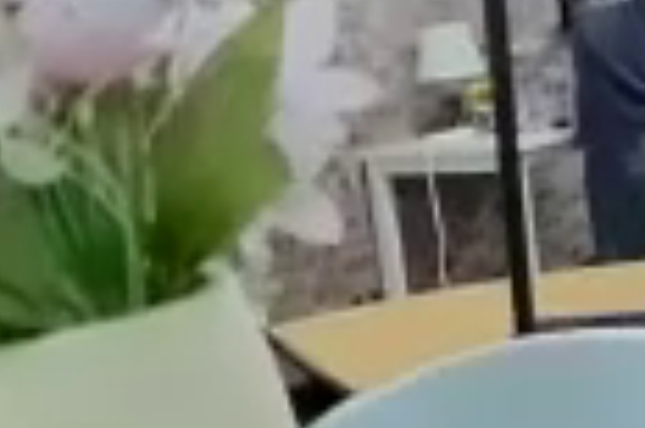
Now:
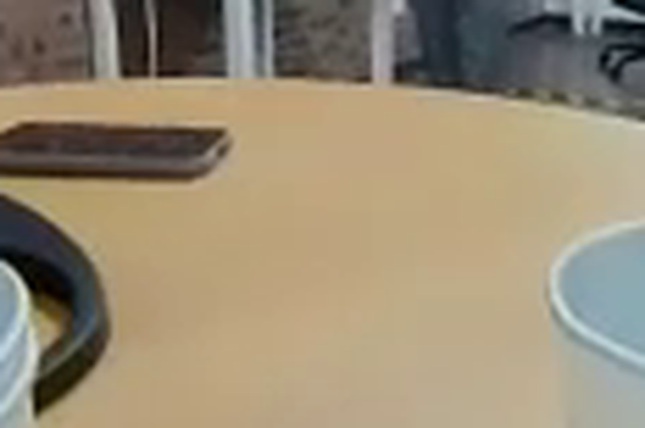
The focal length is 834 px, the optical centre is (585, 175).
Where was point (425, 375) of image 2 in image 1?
out of view
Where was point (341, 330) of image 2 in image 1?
out of view
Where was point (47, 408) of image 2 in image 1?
out of view
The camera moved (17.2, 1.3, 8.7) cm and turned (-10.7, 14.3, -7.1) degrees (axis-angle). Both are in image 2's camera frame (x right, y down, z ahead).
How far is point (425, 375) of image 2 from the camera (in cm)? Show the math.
In image 1: out of view, so can't triangulate
Depth ≈ 28.7 cm
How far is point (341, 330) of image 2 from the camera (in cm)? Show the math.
In image 1: out of view, so can't triangulate
Depth ≈ 30.9 cm
